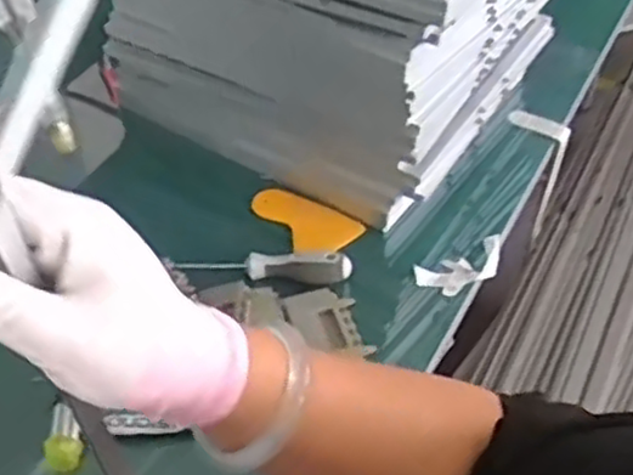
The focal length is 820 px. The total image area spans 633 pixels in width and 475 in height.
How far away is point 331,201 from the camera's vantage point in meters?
0.772

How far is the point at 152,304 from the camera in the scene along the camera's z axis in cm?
32.8

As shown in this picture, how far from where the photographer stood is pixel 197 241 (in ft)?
2.920

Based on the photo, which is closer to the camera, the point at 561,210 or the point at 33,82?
the point at 33,82

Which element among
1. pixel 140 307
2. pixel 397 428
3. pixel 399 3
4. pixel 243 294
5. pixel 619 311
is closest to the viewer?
pixel 140 307

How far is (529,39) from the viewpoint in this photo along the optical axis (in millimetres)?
827

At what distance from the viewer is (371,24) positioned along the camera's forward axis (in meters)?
0.588

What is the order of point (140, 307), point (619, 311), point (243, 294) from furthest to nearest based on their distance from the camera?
point (619, 311)
point (243, 294)
point (140, 307)

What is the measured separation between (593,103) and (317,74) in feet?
4.975

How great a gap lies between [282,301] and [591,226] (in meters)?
0.451

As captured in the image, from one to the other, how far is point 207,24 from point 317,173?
0.539 feet

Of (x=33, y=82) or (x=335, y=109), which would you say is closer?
(x=33, y=82)

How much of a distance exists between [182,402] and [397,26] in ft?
1.110

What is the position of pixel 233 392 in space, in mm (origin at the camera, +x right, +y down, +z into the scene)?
(-36, 68, 353)

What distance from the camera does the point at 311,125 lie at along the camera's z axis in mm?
719

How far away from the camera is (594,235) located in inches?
37.84

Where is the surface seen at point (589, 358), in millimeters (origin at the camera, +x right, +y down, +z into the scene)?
(298, 134, 913)

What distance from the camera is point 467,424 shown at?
423 mm

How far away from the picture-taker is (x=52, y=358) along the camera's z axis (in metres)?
0.305

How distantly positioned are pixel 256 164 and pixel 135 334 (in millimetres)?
499

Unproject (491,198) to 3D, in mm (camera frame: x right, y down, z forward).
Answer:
(187, -41, 896)

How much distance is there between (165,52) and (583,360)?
552 mm

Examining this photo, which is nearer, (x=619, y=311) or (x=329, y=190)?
(x=329, y=190)
